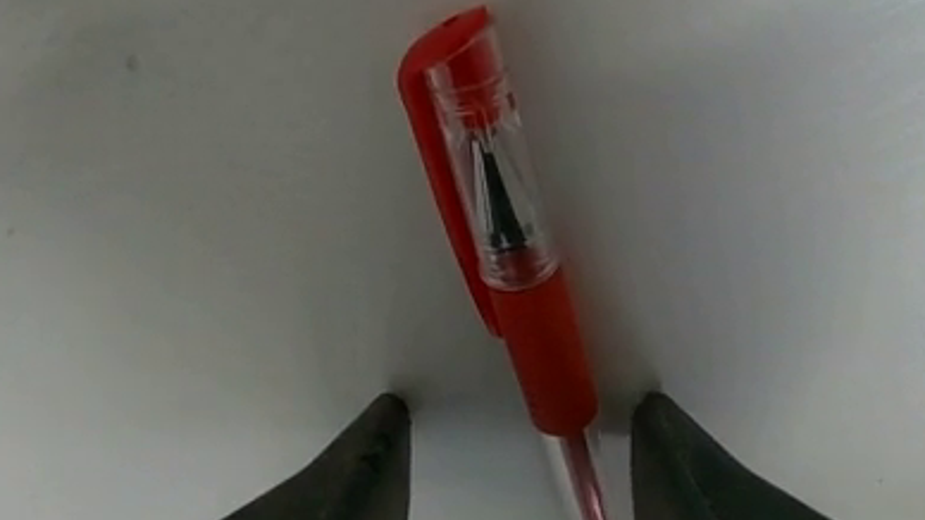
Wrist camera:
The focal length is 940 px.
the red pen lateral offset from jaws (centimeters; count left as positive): +0.6
